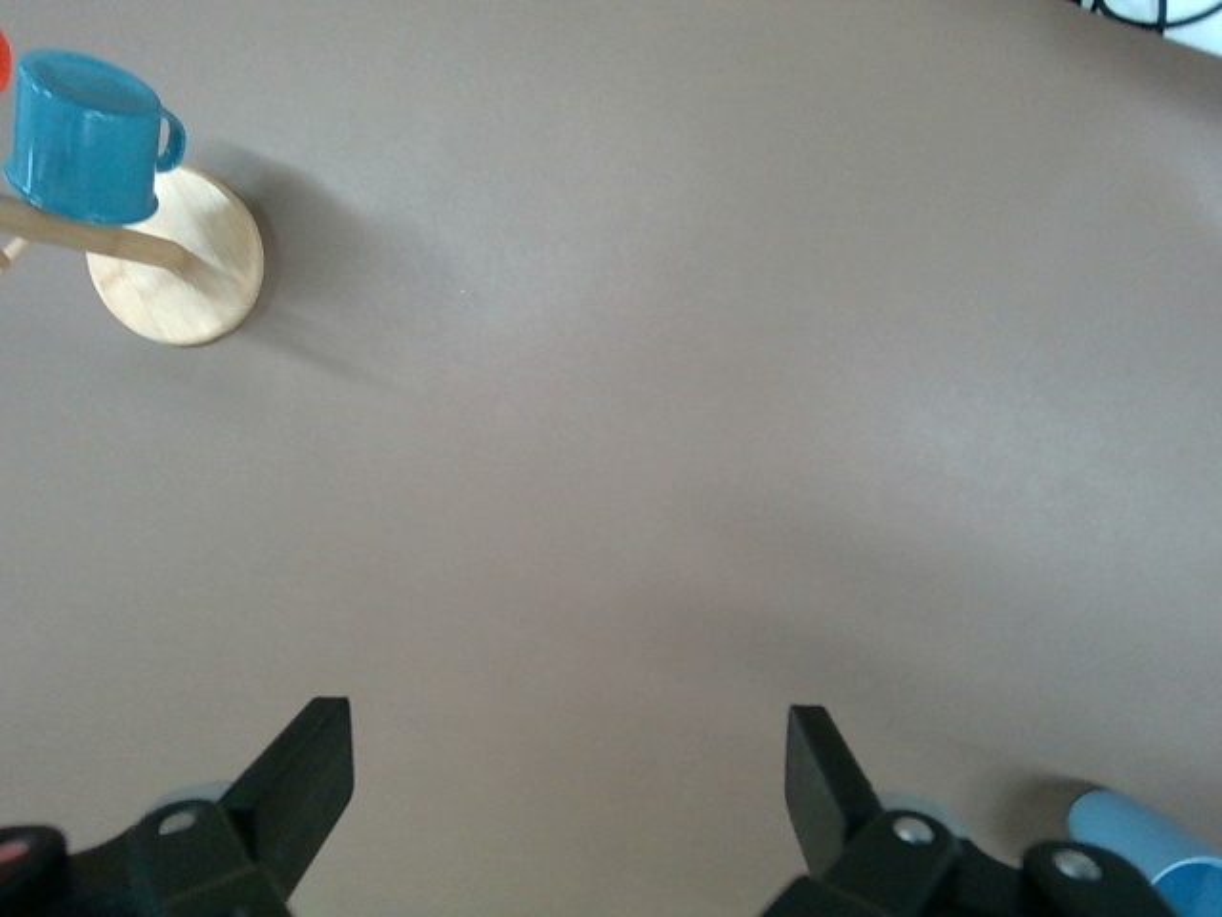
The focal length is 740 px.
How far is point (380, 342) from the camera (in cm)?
56.7
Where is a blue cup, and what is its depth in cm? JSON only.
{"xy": [86, 161], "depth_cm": 40.9}
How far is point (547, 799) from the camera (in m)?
0.616
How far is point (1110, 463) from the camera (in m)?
0.568
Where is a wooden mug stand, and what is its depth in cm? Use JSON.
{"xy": [176, 276], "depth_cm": 54.9}
